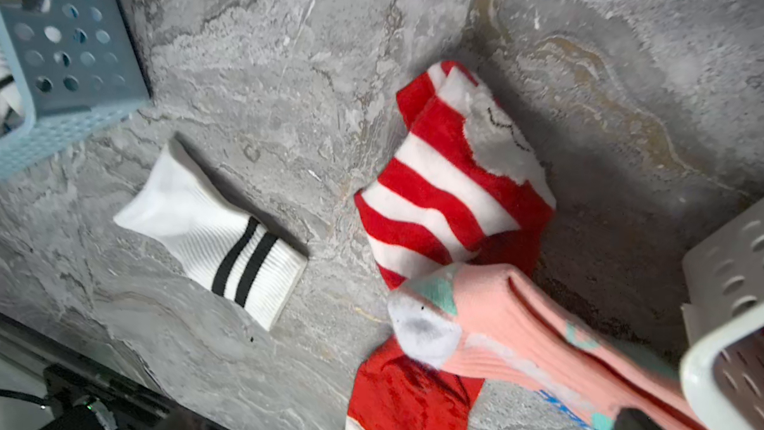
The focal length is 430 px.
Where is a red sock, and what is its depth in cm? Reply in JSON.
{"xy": [460, 200], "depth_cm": 19.8}
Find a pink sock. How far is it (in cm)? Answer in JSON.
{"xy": [477, 321], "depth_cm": 17.0}
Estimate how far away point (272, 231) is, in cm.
30.7
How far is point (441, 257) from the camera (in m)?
0.221
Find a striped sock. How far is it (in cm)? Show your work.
Pixel: (236, 258)
Opposite edges: (146, 182), (291, 290)
Apparent size = √((291 - 146)² + (290 - 182)²) = 181 px
True size ≈ 13.9 cm
Distance from the camera = focal length · true size / apparent size = 430 · 13.9 / 181 = 33.0 cm
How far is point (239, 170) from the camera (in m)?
0.305
